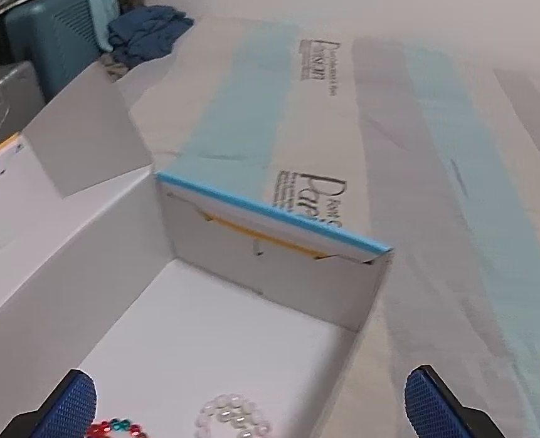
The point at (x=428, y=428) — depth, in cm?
8.8 centimetres
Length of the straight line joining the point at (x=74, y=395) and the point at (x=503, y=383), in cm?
39.6 centimetres
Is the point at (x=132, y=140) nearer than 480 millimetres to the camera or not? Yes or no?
yes
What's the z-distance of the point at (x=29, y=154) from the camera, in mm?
451 millimetres
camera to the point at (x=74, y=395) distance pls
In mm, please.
86 millimetres
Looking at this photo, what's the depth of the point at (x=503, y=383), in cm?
32.0 centimetres
